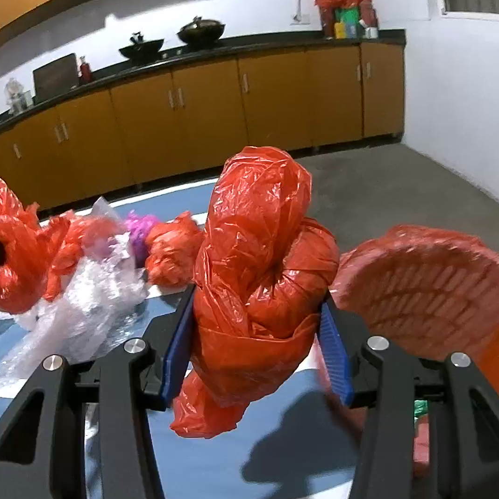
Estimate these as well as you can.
1. The red plastic bag at (266, 264): how wide, in mm? Roughly is fine. Leave out the unit.
45
2. I need the actual distance from the red-lined trash basket at (430, 289) to the red plastic bag at (266, 264), not the on-screen one. Give it in mm. Roughly is fine. Leave out the unit.
341
